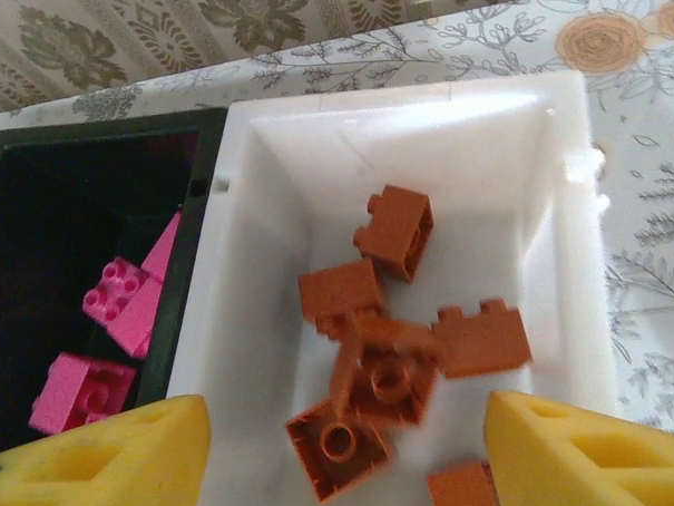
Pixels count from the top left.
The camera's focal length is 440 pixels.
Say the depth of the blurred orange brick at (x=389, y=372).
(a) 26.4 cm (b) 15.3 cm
(b)
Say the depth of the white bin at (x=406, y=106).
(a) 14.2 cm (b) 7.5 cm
(a)
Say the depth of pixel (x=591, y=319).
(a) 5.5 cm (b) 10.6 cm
(b)
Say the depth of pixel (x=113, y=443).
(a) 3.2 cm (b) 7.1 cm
(b)
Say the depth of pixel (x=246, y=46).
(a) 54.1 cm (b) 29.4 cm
(b)
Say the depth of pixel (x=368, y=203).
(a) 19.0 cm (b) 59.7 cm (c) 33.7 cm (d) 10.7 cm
(a)
